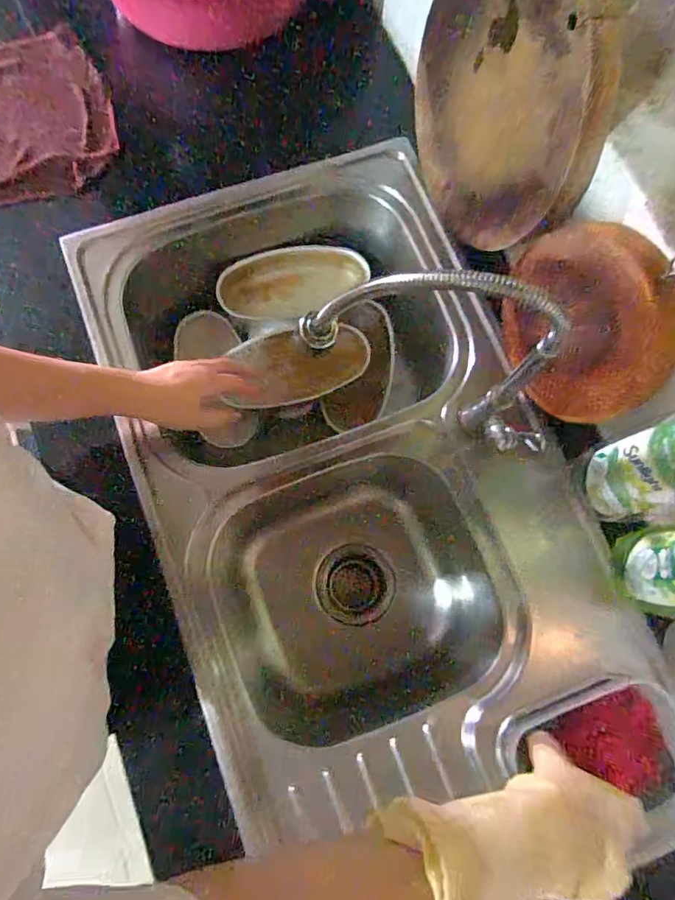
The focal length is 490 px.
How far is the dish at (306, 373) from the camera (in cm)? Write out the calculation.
Endpoints: (224, 398), (362, 375)
Real size: about 19.5 cm
Size in pixels = sqrt((362 - 224)^2 + (398 - 375)^2) = 140 px
Distance from the camera = focal length * real size / size in pixels = 490 * 19.5 / 140 = 68.2 cm
